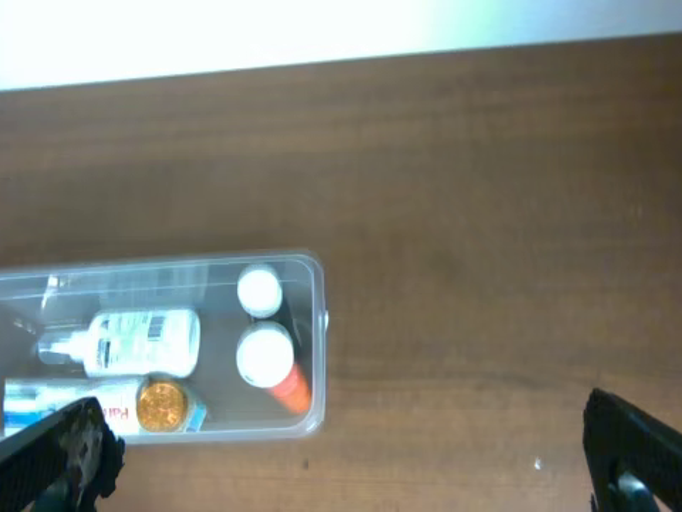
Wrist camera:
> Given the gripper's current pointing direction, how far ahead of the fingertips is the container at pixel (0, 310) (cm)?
28.9 cm.
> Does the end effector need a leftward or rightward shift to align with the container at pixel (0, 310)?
Left, that's it.
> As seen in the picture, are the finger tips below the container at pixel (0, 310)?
Yes.
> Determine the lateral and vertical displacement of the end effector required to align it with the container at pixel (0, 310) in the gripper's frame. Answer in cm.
It's 30.4 cm left and 15.2 cm down.
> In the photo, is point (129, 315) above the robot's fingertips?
Yes.
